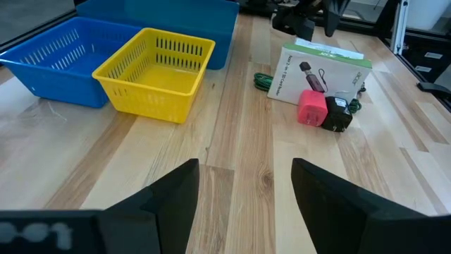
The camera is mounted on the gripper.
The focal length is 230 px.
Which way, left or right, should you tell someone standing behind the camera and facing the same way to turn so the black block seen at (338, 116) is straight ahead? Right.
Does a leftward nudge carry the pink block seen at (312, 108) toward the centre or away from the centre of the image? Toward the centre.
